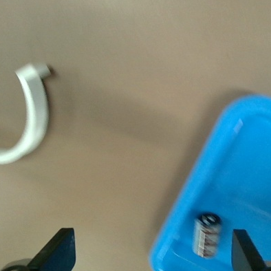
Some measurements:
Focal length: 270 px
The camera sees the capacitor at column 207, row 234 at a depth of 0.295 m.
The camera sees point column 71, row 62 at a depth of 0.319 m.
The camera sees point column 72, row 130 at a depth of 0.347 m.
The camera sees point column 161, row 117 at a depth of 0.301 m.
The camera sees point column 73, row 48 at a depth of 0.312 m.
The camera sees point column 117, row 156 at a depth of 0.336 m.
